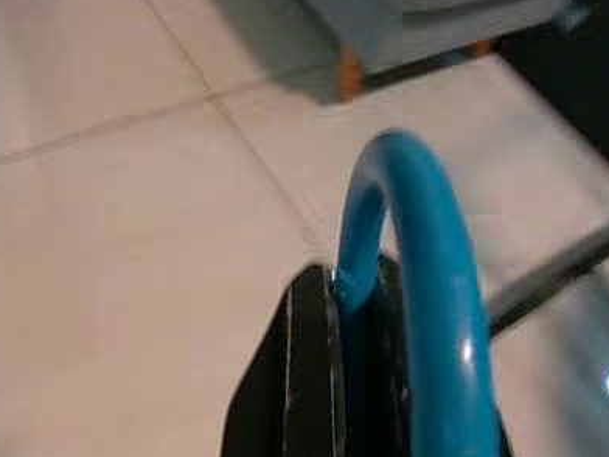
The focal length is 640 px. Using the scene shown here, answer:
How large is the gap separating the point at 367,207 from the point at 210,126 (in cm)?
94.6

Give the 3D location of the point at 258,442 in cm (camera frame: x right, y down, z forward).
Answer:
(-0.5, 2.4, 7.4)

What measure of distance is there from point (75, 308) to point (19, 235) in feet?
0.425

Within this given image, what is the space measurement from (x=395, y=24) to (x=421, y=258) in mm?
863

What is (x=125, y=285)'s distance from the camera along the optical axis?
0.830 meters

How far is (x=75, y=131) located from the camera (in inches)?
36.67

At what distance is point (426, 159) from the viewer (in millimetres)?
71

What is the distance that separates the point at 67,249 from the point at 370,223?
0.820m

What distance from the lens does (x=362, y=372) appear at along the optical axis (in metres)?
0.079

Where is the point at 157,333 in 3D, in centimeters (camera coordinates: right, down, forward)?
(-18.5, 13.1, 80.8)

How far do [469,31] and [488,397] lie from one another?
1033 mm

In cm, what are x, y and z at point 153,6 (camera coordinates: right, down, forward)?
(-27.4, -40.1, 111.9)

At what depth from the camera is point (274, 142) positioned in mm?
1018

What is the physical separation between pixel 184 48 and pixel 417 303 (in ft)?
3.572

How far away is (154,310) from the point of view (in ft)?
2.699

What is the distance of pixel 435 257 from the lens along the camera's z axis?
6.5cm

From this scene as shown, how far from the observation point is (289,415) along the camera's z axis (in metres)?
0.073

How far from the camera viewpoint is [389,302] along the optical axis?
84 mm
